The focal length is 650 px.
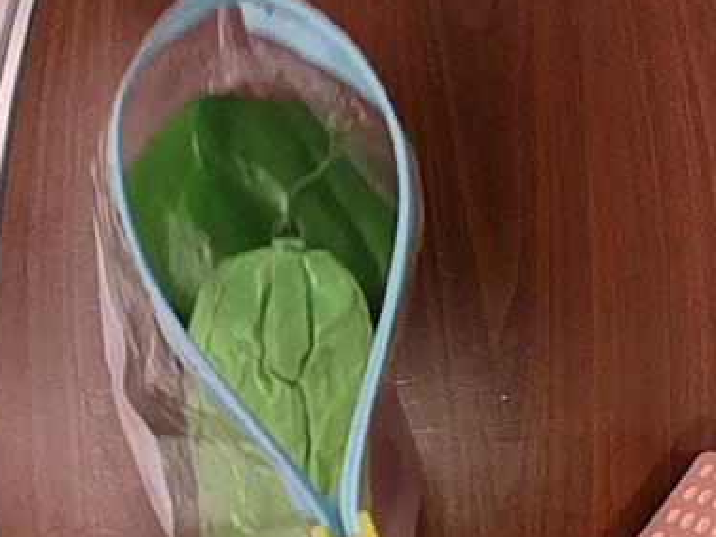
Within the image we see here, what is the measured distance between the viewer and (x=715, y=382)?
12.67 inches

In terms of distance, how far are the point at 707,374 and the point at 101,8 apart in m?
0.412

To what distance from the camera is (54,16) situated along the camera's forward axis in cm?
34.3

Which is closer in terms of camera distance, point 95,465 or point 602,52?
point 95,465

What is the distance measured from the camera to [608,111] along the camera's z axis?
1.140 ft

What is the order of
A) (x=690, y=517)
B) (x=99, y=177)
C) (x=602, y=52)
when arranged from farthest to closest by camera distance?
1. (x=602, y=52)
2. (x=99, y=177)
3. (x=690, y=517)

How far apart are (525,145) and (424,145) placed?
0.056 metres

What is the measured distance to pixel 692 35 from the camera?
36.2 cm

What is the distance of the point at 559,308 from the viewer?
1.067 ft

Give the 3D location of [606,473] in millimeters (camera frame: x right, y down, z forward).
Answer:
(131, 108, 311)

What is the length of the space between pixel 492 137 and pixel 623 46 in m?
0.112

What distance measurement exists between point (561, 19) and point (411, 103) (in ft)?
0.369

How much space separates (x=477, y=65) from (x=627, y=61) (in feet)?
0.317

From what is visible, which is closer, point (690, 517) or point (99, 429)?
point (690, 517)

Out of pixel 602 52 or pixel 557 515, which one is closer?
pixel 557 515

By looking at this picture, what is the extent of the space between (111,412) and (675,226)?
322 millimetres

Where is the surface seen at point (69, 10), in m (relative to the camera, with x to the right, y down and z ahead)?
(-0.176, -0.157, 0.344)

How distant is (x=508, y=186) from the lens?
0.336m

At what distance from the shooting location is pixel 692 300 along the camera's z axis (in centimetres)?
33.0

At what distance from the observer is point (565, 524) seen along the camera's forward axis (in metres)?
0.305

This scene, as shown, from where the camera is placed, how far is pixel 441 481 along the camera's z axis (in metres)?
0.307

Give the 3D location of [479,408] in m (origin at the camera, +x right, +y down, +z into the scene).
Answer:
(0.061, 0.070, 0.314)

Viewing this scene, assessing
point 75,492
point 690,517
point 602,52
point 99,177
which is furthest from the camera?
point 602,52
